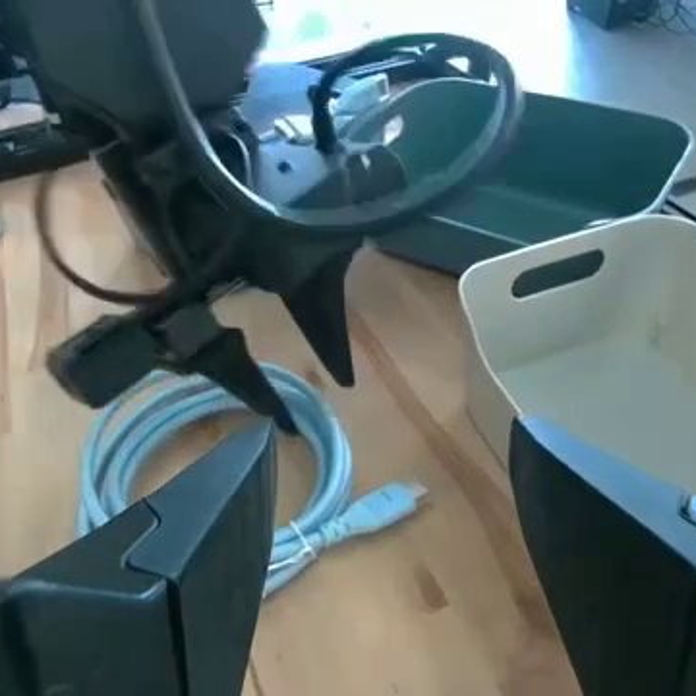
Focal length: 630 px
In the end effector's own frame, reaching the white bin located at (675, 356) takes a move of 0.17 m to the right, 0.08 m down and 0.23 m forward.
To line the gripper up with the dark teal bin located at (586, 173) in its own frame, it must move 0.01 m up.
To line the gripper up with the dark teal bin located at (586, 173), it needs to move 0.16 m to the right.
